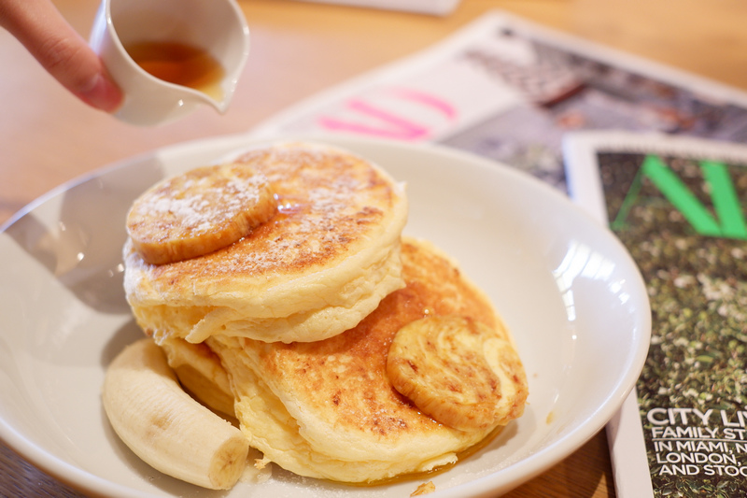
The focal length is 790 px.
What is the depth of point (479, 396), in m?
0.287
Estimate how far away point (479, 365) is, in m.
0.301
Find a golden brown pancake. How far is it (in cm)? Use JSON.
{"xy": [355, 385], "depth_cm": 29.5}
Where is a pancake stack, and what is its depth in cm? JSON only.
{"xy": [334, 328], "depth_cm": 29.6}
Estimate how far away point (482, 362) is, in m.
0.303
